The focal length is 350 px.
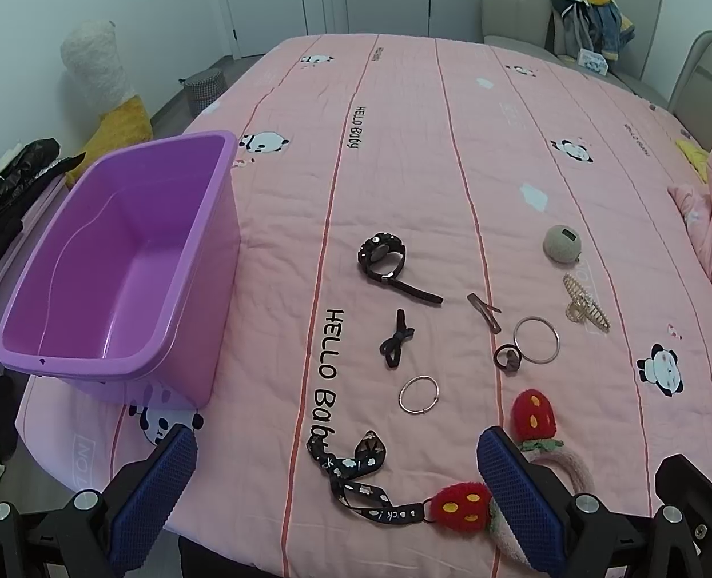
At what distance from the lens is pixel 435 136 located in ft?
2.384

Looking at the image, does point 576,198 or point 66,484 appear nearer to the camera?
point 66,484

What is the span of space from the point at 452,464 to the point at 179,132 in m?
2.165

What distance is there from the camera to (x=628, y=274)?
51.0 centimetres

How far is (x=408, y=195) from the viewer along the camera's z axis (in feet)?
1.991

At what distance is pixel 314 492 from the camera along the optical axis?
33.3 cm

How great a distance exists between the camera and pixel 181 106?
6.632 ft

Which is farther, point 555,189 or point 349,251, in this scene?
point 555,189

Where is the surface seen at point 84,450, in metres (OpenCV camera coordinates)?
(-0.377, 0.212, 0.338)

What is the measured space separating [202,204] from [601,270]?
2.040 feet

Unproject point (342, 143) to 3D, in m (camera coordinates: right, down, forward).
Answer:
(-0.026, -0.312, 0.706)

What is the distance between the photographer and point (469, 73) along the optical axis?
984mm

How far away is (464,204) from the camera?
59.6cm

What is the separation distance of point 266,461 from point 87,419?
28.0 centimetres

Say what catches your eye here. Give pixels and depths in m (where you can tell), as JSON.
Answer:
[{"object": "small silver ring", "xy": [419, 394]}, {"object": "black watch", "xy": [384, 259], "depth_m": 0.525}, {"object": "black patterned ribbon", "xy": [348, 467], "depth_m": 0.340}, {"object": "brown clip", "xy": [484, 313], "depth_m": 0.468}, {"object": "large silver bangle", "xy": [536, 340]}, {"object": "plush toy", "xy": [103, 79], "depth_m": 1.069}]

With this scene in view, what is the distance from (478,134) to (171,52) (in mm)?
2381

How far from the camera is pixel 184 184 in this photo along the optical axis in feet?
1.570
